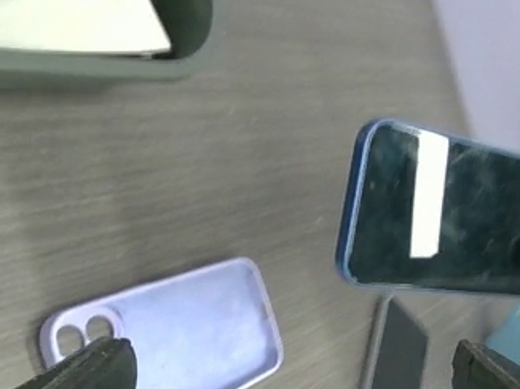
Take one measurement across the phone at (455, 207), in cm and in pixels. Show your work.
Actual span ≈ 6.9 cm
Edge pixels: (442, 289), (467, 139)
Span in the image = sqrt((467 - 442)^2 + (289 - 139)^2) = 152 px
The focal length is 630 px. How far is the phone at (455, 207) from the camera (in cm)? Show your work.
Distance from the camera = focal length * actual span / span in the image = 630 * 6.9 / 152 = 28.6 cm
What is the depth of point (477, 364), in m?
0.128
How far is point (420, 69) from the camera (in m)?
0.697
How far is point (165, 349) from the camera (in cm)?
34.3
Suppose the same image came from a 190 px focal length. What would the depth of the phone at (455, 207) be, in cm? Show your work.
Distance from the camera = focal length * actual span / span in the image = 190 * 6.9 / 152 = 8.6 cm
